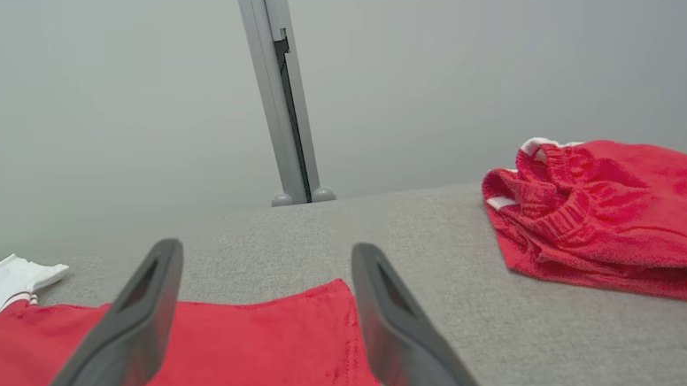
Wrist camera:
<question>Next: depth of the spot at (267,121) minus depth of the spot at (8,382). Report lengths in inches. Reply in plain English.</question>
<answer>Roughly 18.4 inches.</answer>
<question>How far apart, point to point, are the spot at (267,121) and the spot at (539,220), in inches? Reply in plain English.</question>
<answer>About 19.8 inches, straight-line.</answer>
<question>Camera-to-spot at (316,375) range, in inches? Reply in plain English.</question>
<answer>I'd estimate 8.9 inches.</answer>
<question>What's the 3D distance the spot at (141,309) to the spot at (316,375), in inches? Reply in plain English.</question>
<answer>That's roughly 6.6 inches.</answer>
